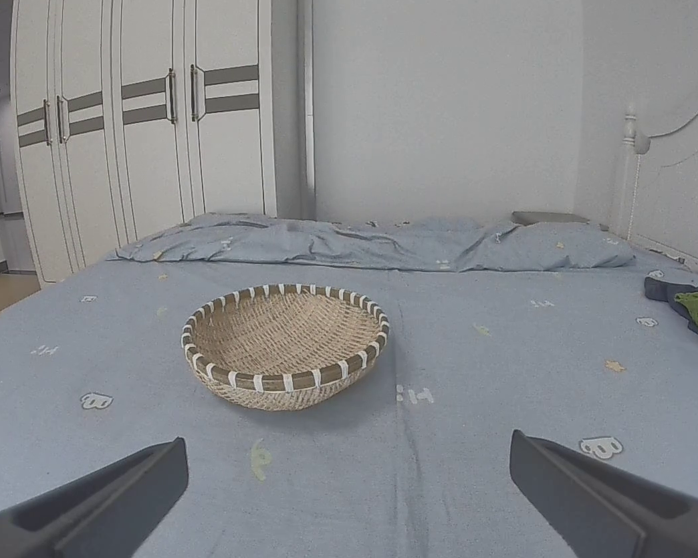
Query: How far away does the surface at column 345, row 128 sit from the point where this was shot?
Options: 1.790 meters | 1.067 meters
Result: 1.790 meters
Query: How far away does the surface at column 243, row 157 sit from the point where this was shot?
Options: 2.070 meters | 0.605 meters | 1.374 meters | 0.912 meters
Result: 1.374 meters
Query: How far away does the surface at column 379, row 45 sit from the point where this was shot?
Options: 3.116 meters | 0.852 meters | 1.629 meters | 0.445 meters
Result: 1.629 meters
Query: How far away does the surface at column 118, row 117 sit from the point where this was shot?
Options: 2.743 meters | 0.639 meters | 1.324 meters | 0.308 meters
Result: 1.324 meters
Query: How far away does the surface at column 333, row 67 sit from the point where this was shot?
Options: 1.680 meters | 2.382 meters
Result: 1.680 meters
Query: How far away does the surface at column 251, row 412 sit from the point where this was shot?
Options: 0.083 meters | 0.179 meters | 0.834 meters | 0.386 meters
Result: 0.386 meters
